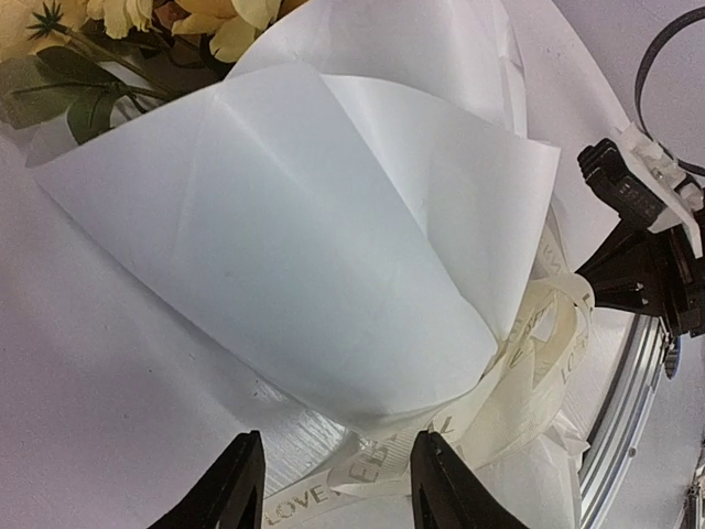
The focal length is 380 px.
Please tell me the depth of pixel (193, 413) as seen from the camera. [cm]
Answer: About 15.0 cm
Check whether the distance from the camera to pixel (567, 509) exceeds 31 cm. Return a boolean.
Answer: False
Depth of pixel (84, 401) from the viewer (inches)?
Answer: About 5.1 in
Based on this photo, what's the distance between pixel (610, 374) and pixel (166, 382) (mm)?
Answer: About 386 mm
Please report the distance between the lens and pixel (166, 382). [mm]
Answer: About 148 mm
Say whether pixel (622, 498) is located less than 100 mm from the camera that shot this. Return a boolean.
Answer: False
